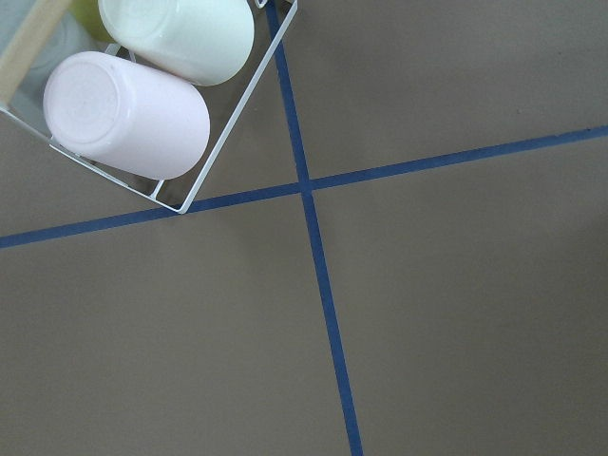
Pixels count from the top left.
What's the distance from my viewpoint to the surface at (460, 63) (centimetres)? That's 42 centimetres.
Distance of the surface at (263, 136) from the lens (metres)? Its depth is about 0.41 metres.
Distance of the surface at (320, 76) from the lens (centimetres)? Somewhere near 41 centimetres.
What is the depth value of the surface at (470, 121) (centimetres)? Around 41 centimetres.
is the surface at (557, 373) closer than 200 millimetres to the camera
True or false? false
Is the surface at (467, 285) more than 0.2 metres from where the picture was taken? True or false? true
